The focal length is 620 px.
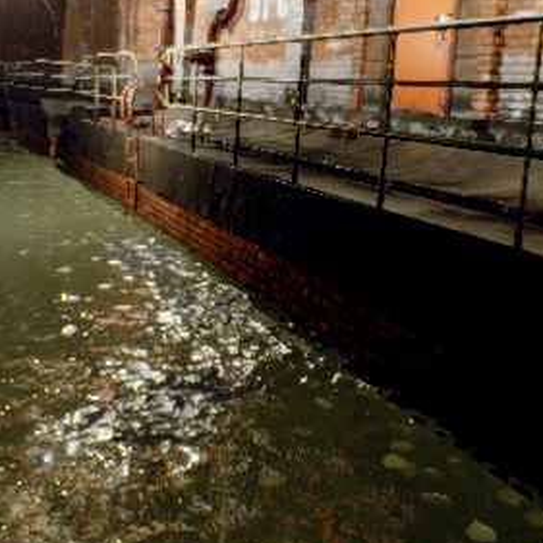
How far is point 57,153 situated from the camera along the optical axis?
52.6 ft

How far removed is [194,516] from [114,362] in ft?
12.8

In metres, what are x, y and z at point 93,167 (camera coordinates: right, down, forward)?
(-3.43, -2.11, 12.07)

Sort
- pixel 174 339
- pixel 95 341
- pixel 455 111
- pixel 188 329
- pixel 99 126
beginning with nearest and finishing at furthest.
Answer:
pixel 174 339 → pixel 455 111 → pixel 188 329 → pixel 99 126 → pixel 95 341

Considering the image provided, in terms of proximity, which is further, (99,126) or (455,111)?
(99,126)

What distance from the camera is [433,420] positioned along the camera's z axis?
167 inches

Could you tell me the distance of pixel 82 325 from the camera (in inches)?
527

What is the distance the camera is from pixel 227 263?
22.7 ft

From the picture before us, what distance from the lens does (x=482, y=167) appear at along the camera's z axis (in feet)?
18.6

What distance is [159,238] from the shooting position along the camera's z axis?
29.1ft

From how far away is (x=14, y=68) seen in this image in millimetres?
22916

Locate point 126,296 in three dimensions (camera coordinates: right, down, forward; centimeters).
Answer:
(-233, 32, 1044)

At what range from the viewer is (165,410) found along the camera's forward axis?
29.6ft

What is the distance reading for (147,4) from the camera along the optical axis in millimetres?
16398

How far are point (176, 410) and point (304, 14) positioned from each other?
19.4ft

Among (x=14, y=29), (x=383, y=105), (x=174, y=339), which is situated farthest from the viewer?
(x=14, y=29)

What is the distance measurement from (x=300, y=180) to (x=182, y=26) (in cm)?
891

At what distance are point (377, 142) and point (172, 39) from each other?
650 inches

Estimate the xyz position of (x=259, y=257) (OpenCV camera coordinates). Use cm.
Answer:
(-10, -18, 624)

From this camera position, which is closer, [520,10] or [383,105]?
[520,10]

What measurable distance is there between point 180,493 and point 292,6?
6.99m

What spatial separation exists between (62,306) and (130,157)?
6244mm

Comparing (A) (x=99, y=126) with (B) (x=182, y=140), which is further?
(A) (x=99, y=126)
